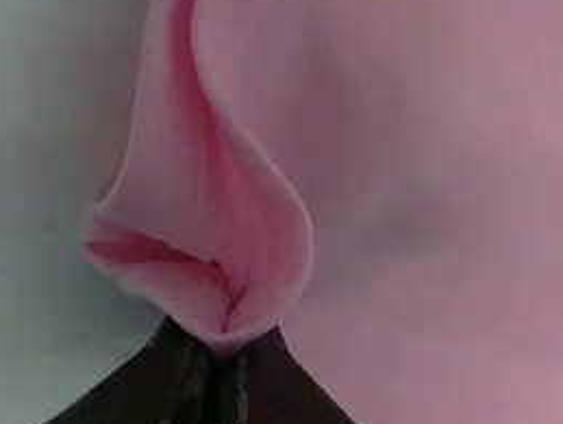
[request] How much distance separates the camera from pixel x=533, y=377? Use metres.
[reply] 0.194m
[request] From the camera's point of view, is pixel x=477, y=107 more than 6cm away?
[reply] Yes
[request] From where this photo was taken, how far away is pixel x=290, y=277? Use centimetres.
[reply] 14.5cm
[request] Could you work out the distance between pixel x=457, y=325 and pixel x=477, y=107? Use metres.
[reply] 0.051m
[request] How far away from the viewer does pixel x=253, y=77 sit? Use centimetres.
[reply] 12.8cm
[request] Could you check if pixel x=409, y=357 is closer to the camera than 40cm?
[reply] Yes
